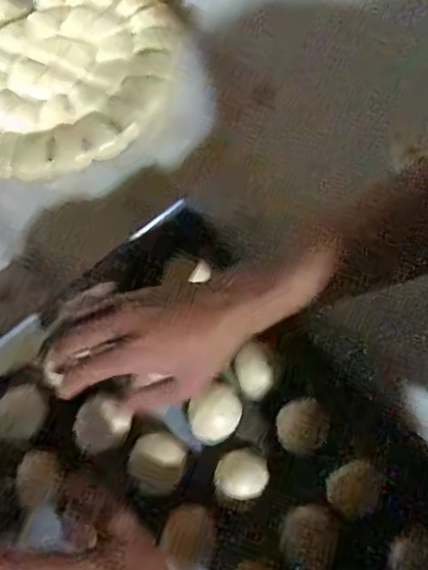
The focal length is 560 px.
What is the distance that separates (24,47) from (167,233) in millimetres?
314

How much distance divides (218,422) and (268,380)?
5.9cm

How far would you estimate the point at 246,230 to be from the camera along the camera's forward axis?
1.879 feet

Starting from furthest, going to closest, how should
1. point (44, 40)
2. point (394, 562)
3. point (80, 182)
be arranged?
point (44, 40)
point (80, 182)
point (394, 562)

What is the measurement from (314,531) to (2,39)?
2.089 ft

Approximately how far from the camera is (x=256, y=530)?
510mm

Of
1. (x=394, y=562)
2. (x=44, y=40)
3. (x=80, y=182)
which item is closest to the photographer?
(x=394, y=562)

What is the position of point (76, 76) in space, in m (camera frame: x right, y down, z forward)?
(-0.156, -0.241, 0.634)

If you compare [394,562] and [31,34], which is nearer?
[394,562]

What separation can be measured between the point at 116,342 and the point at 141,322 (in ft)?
0.083

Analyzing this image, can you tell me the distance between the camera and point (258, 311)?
421 millimetres

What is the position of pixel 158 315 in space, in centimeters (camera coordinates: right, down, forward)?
(-3.9, 2.0, 42.7)

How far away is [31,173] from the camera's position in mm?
609

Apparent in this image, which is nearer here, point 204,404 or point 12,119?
point 204,404

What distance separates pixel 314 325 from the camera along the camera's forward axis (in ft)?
1.725

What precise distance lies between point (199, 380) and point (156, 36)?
0.420 metres

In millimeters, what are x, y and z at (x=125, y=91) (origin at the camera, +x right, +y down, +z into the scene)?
(-103, -228, 641)

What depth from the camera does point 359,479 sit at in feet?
1.694

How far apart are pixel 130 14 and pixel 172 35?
0.058 metres

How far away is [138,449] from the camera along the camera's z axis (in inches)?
20.82

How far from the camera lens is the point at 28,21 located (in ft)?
2.204

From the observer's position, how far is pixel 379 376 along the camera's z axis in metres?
0.529

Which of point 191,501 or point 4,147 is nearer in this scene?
point 191,501
